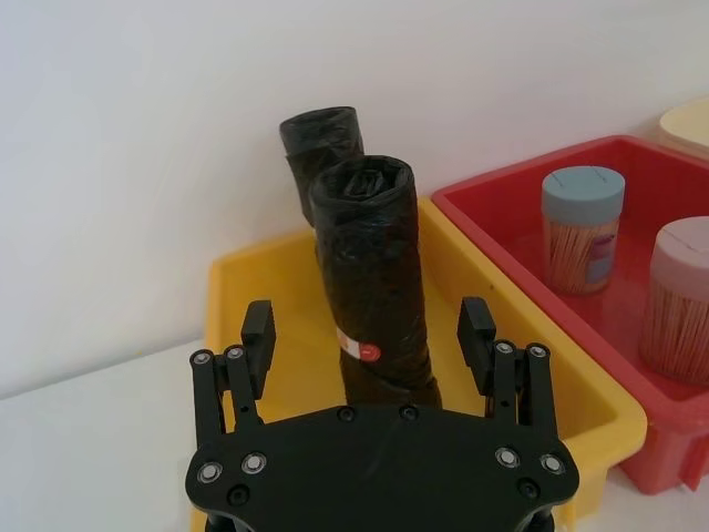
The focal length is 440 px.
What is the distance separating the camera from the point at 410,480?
99 mm

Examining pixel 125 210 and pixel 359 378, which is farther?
pixel 125 210

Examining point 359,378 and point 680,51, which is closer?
point 359,378

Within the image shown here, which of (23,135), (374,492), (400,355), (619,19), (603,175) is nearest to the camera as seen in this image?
(374,492)

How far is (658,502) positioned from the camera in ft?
0.665

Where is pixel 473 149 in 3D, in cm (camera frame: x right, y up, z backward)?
(9.6, 9.5, -34.9)

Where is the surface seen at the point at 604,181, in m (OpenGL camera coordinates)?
(0.168, 0.058, -0.289)

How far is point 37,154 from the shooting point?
0.856 feet

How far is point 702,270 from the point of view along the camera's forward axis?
210mm

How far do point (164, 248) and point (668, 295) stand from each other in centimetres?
31.7

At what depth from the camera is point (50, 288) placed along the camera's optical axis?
298 millimetres

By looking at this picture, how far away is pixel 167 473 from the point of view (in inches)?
10.69

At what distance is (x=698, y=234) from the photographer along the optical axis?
224mm

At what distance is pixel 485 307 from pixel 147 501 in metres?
0.231

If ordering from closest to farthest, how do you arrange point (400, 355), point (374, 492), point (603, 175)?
point (374, 492), point (400, 355), point (603, 175)

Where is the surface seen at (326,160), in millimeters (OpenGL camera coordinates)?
(-16, 61, -249)

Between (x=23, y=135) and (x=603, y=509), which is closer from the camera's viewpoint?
(x=603, y=509)

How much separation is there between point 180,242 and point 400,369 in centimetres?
20.2

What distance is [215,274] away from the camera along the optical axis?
0.323 m

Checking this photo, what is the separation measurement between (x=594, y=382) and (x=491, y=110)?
0.761 ft

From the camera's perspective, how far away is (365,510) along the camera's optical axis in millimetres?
93

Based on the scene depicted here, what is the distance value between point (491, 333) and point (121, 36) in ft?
0.846

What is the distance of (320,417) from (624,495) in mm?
179
